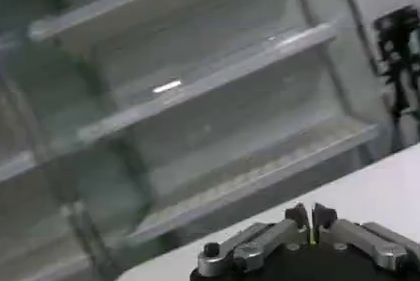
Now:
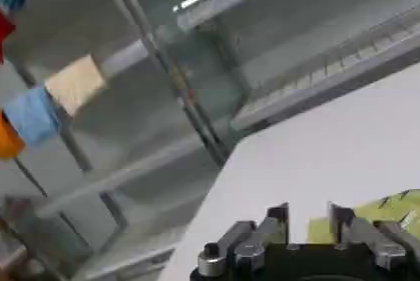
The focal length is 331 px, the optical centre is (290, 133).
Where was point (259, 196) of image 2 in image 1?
out of view
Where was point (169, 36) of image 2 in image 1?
[64, 147]
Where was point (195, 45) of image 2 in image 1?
[96, 154]
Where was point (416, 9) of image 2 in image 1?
[316, 127]
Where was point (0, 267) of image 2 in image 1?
out of view
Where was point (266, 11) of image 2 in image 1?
[179, 121]
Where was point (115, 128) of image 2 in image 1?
out of view
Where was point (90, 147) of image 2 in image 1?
out of view
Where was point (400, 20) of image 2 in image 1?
[302, 136]
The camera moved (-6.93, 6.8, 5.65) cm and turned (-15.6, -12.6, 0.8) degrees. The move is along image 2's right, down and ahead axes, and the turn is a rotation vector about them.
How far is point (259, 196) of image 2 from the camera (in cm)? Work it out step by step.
Match in image 1: out of view, so can't triangulate
Depth by eye ≈ 44.0 cm
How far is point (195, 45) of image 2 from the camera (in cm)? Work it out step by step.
Match in image 1: (96, 154)
Lens distortion: small
Without the rotation = (96, 154) rotated by (15.6, 12.6, -0.8) degrees = (181, 67)
Shift in y = 67 − 45 = 22 px
Pixels from centre = 67 − 133 = -66 px
Depth = (focal length × move down − pixels from centre × move ahead) ÷ shift = (331 × 6.8 − (-66) × 5.65) ÷ 22 = (2250.8 − (-372.9)) ÷ 22 = 2623.7 ÷ 22 = 119.3 cm
